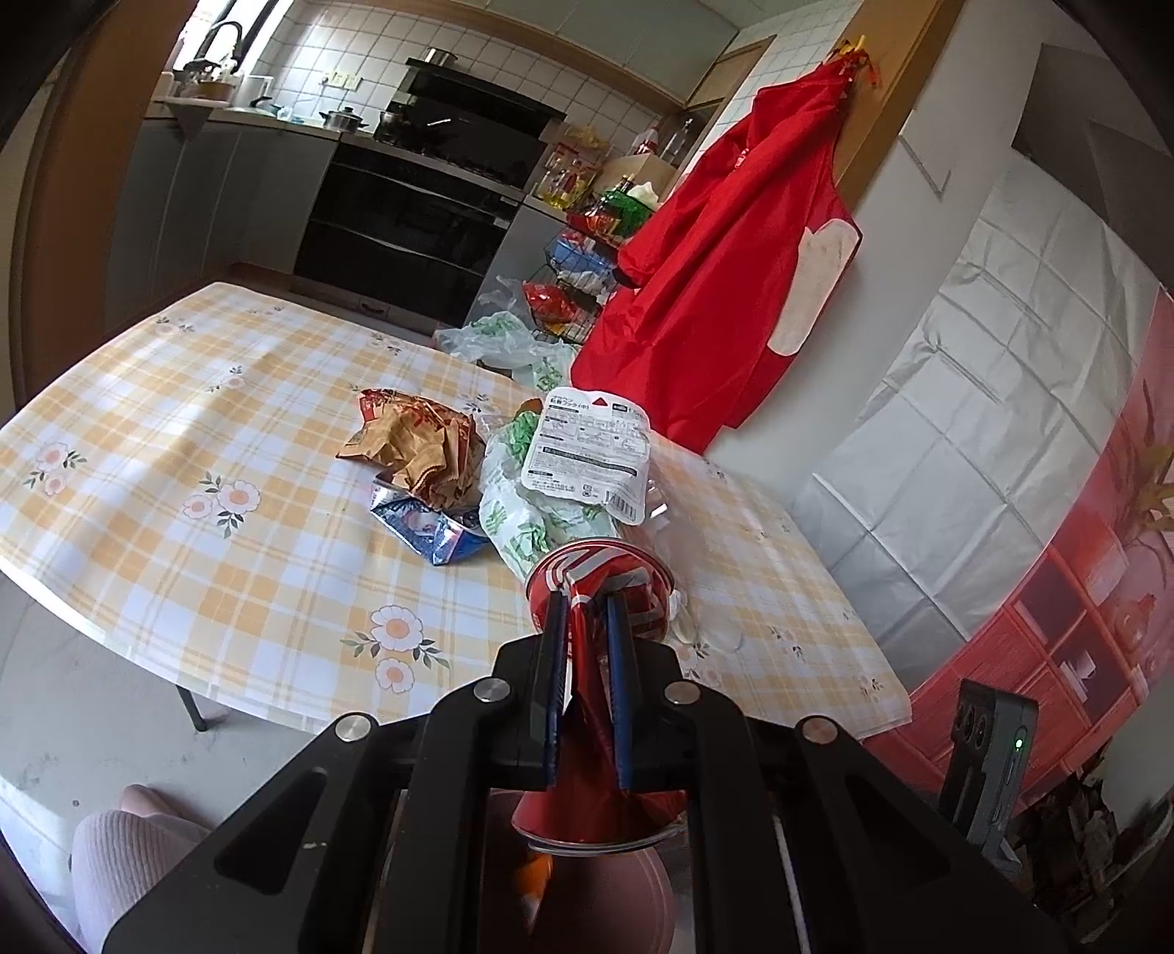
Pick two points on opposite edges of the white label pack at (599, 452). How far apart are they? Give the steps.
Physical size ≈ 10.8 cm
Edges: (535, 430), (648, 469)
Apparent size = √((648 − 535)² + (469 − 430)²) = 120 px
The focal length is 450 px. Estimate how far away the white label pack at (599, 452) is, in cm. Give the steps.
Depth = focal length × physical size ÷ apparent size = 450 × 10.8 ÷ 120 = 40.5 cm
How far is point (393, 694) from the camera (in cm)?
24.9
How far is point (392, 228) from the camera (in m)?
1.633
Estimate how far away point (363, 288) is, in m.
1.773
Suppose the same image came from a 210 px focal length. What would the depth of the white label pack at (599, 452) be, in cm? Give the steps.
Depth = focal length × physical size ÷ apparent size = 210 × 10.8 ÷ 120 = 18.9 cm
